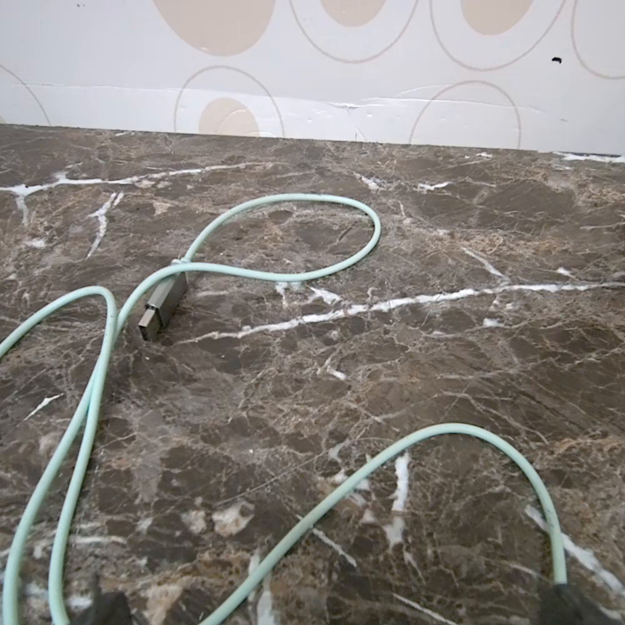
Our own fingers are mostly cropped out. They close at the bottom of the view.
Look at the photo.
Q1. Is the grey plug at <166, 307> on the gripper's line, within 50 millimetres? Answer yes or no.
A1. No.

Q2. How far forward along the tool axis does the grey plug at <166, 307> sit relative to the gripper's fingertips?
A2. Something like 15.5 centimetres.

